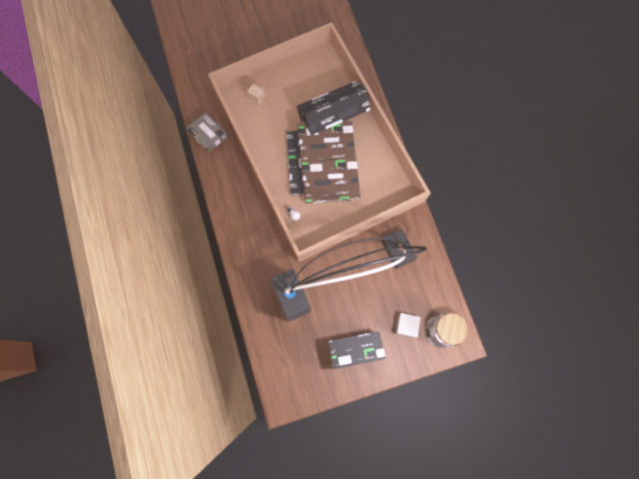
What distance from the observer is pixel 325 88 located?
1476 millimetres

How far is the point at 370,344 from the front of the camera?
121.7 centimetres

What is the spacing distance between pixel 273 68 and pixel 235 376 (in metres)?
1.054

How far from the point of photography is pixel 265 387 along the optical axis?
1263mm

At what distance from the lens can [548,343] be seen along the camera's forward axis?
2.010 m

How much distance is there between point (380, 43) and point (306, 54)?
3.244 feet

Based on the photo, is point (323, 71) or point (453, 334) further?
point (323, 71)

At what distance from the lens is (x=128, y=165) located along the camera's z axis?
1.153 meters

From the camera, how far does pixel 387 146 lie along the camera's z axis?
143.1cm

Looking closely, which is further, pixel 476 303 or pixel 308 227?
pixel 476 303

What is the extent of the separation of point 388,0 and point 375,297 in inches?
68.64

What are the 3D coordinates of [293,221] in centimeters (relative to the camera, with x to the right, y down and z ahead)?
(-7.5, -5.2, 137.2)

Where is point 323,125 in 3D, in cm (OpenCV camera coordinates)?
(1.3, -32.3, 137.2)

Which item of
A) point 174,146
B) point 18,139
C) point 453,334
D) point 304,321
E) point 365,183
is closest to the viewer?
point 453,334

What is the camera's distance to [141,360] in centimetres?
83.9

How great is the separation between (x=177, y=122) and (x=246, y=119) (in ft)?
3.028

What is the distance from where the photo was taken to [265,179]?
1402 mm
